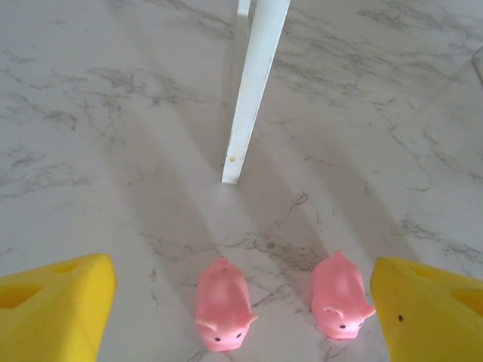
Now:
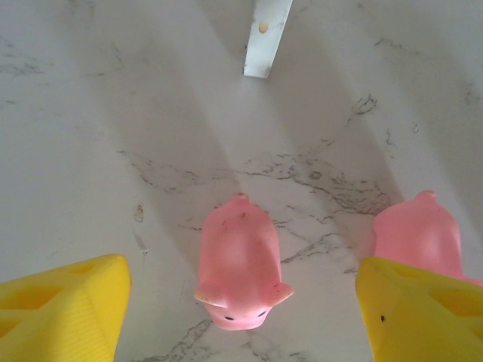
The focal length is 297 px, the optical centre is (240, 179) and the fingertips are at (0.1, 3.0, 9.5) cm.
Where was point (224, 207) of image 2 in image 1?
[211, 266]
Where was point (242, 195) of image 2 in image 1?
[223, 257]
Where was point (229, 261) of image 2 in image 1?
[216, 299]
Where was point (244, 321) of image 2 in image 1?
[227, 342]
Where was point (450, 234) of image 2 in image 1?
[354, 277]
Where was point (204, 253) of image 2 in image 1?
[200, 296]
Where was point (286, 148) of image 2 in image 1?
[251, 228]
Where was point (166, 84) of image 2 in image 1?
[171, 188]
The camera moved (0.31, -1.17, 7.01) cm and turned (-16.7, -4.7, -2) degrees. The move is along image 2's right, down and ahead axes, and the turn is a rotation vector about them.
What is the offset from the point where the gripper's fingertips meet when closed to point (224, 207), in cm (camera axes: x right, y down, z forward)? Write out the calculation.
Match in image 1: (211, 266)
Lens distortion: small
Corrected for the turn = (211, 266) rotated by (16.7, 4.7, 2) degrees = (235, 176)
Parallax in y = 176 - 207 = -31 px
Pixels from centre = 176 - 179 = -3 px
Depth = (focal length * move down - pixels from centre * move ahead) / parallax = (297 * (-1.17) - (-3) * 7.01) / (-31) = (-347.49 - (-21.03)) / (-31) = -326.46 / (-31) = 10.5 cm
Right of the camera = (x - centre x) * depth / focal length = (224 - 240) * 10.5 / 297 = -0.6 cm
Down from the camera = (y - centre y) * depth / focal length = (207 - 179) * 10.5 / 297 = 1.0 cm
Offset = (right, down, depth) - fingertips = (-0.6, 1.0, 10.5) - (0.1, 3.0, 9.5) = (-0.7, -2.0, 1.0) cm
Between the fingers? no
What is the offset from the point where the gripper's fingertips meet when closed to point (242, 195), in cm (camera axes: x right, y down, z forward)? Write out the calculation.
Match in image 1: (223, 257)
Lens distortion: small
Corrected for the turn = (223, 257) rotated by (16.7, 4.7, 2) degrees = (247, 168)
Parallax in y = 168 - 195 = -27 px
Pixels from centre = 168 - 179 = -11 px
Depth = (focal length * move down - pixels from centre * move ahead) / parallax = (297 * (-1.17) - (-11) * 7.01) / (-27) = (-347.49 - (-77.11)) / (-27) = -270.38 / (-27) = 10.0 cm
Right of the camera = (x - centre x) * depth / focal length = (242 - 240) * 10.0 / 297 = 0.1 cm
Down from the camera = (y - centre y) * depth / focal length = (195 - 179) * 10.0 / 297 = 0.5 cm
Offset = (right, down, depth) - fingertips = (0.1, 0.5, 10.0) - (0.1, 3.0, 9.5) = (0.0, -2.5, 0.5) cm
Between the fingers? no
